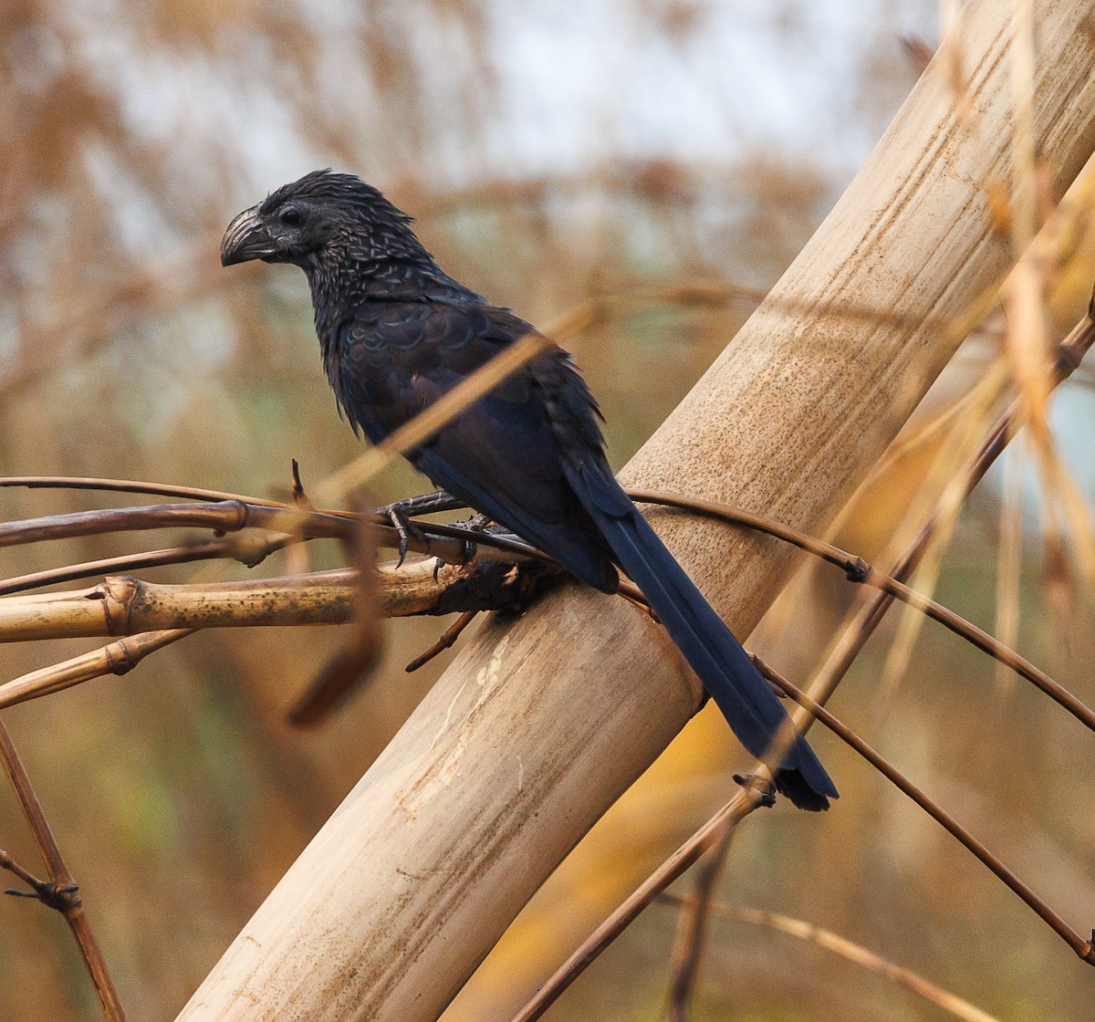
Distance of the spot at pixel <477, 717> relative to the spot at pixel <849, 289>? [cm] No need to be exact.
16
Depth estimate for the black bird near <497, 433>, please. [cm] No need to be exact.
61
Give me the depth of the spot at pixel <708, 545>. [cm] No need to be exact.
46
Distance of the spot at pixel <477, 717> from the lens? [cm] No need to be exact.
43
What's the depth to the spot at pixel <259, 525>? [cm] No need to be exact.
39
